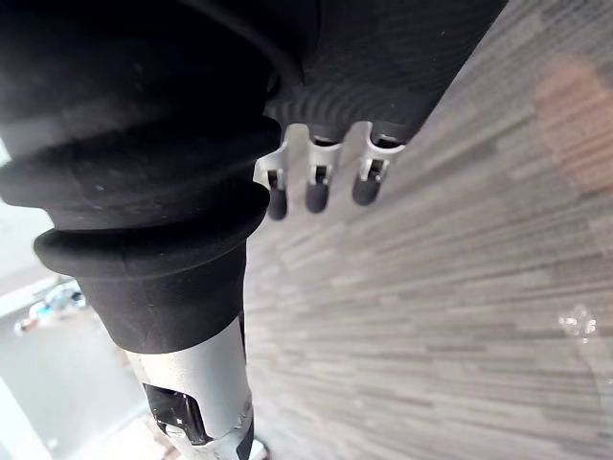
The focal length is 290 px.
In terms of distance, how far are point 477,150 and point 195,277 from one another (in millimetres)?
701

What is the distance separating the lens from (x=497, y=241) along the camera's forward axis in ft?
2.173

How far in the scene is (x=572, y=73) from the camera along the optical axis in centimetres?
44.7

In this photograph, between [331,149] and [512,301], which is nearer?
[331,149]

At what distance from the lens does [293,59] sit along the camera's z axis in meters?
0.066

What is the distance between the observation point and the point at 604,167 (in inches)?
18.40

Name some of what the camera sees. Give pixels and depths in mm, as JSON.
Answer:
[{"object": "dark cover", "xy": [144, 164], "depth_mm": 52}]

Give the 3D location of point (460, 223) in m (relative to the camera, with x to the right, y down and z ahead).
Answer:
(0.398, -0.043, 0.713)

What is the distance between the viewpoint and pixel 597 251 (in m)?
0.528

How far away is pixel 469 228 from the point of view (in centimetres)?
69.8

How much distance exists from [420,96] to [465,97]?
610mm

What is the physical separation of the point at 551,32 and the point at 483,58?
10.5 centimetres

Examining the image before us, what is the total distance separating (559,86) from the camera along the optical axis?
466mm

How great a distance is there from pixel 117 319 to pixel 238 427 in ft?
0.386

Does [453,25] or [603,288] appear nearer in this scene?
[453,25]

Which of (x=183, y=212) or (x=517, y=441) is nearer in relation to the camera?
(x=183, y=212)

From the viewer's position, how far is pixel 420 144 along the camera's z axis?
2.292 feet

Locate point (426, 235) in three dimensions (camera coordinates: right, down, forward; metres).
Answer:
(0.355, -0.017, 0.802)
